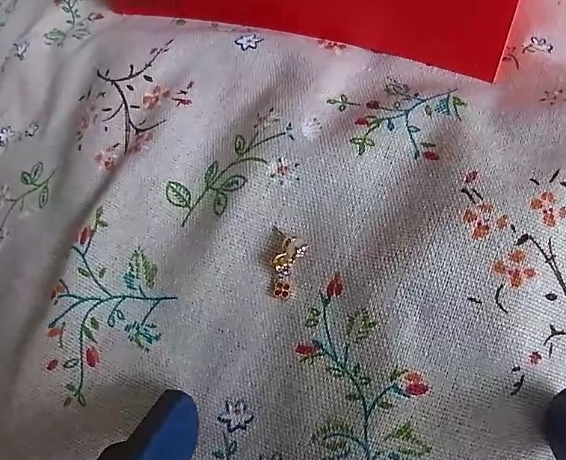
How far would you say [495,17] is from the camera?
0.394 ft

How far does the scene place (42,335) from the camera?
129mm

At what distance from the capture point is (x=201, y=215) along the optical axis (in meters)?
0.139

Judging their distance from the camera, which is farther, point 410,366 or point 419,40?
point 419,40

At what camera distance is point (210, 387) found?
11.8 centimetres

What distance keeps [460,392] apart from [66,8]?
24.4 cm

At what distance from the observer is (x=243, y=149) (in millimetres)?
144

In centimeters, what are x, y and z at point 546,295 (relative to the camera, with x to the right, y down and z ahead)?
(6.8, 1.6, 10.4)

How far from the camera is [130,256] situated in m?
0.138

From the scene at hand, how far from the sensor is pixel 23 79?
0.187 meters

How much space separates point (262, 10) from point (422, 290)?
121mm

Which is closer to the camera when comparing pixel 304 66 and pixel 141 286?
pixel 141 286

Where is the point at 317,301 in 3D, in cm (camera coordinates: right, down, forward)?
(0.9, 1.9, 12.1)

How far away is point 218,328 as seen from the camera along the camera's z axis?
4.93 inches

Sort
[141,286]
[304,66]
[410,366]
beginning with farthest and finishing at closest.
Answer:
[304,66] → [141,286] → [410,366]

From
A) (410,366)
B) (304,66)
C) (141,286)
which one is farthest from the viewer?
(304,66)

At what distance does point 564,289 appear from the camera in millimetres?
103

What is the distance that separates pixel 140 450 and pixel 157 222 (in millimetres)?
75

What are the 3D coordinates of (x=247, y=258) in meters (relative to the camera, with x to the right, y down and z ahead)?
(-0.010, 0.008, 0.131)

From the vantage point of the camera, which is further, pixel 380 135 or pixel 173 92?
pixel 173 92

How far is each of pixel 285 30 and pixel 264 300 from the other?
10.6cm

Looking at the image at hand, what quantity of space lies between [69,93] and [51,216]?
58 mm
